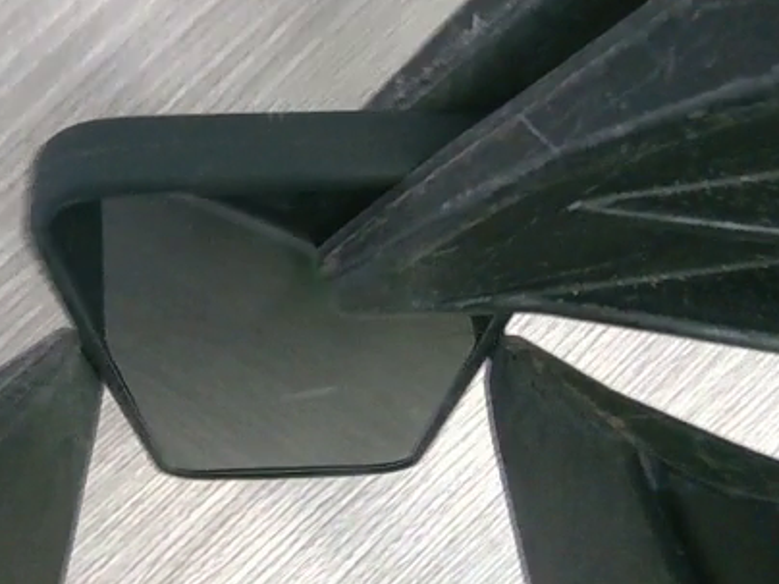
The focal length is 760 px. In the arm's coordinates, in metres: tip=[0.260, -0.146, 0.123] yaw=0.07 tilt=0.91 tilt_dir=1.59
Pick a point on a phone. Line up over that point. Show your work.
Phone: at (253, 349)
Going straight down, the gripper lands at: (293, 349)
Gap right in the image ≈ -0.008 m
Gap up in the image ≈ 0.001 m
Image right, in the arm's axes = (cos(yaw), sin(yaw)) = (cos(0.07), sin(0.07)) = (0.998, 0.070)
Image up, in the arm's axes = (-sin(yaw), cos(yaw)) = (-0.070, 0.998)
Move = gap right × image right + gap up × image up = -0.008 × (0.998, 0.070) + 0.001 × (-0.070, 0.998) = (-0.008, 0.000) m
New position = tip + move = (0.260, -0.146) + (-0.008, 0.000) = (0.252, -0.146) m
Distance to move = √((-0.008)² + 0.000²) = 0.008 m
Already lined up (within 0.02 m)? 0.008 < 0.02, so yes
